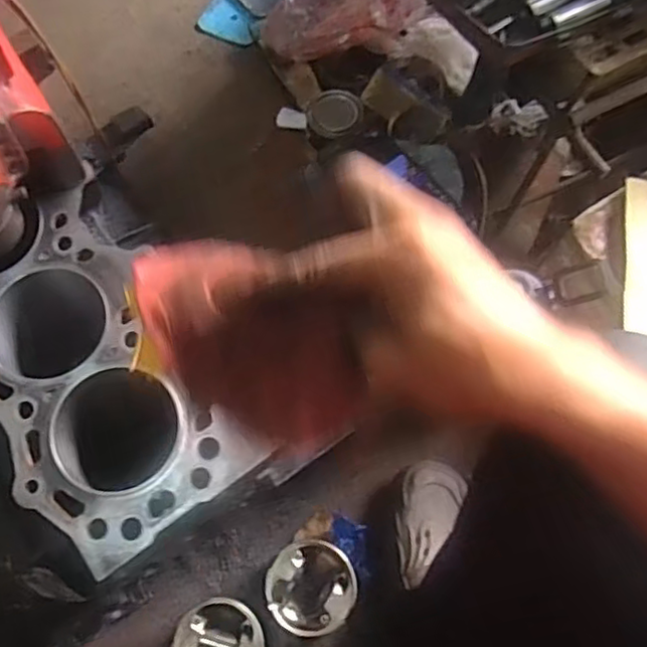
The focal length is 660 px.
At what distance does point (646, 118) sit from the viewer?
0.955 m

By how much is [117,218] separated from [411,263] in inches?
22.54

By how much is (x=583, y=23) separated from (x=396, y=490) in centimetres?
49.0

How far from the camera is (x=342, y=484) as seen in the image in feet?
2.619

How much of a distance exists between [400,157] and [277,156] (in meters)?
0.283

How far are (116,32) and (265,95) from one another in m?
0.266

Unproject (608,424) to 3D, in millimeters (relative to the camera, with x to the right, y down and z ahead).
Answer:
(112, 40, 273)

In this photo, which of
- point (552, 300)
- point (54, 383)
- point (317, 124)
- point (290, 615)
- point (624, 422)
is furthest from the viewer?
point (317, 124)

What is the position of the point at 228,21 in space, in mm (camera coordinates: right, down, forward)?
(-151, -474, 1026)

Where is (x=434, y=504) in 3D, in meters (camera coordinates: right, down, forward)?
(0.118, 0.197, 0.730)

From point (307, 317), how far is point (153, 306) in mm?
95

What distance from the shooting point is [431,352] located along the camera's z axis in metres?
0.276

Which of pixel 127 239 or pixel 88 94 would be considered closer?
pixel 127 239

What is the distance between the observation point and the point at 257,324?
307 millimetres

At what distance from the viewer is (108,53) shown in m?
0.993

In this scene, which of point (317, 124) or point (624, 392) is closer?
point (624, 392)

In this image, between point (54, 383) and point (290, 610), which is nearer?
point (54, 383)

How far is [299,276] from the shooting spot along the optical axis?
0.291 metres

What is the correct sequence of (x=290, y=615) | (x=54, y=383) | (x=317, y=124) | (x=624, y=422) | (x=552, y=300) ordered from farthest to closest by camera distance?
(x=317, y=124)
(x=290, y=615)
(x=552, y=300)
(x=54, y=383)
(x=624, y=422)

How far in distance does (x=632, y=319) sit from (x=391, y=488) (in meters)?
0.309

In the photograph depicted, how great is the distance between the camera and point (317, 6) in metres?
0.915

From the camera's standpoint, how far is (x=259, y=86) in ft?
3.228

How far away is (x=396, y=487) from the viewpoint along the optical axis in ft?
2.456
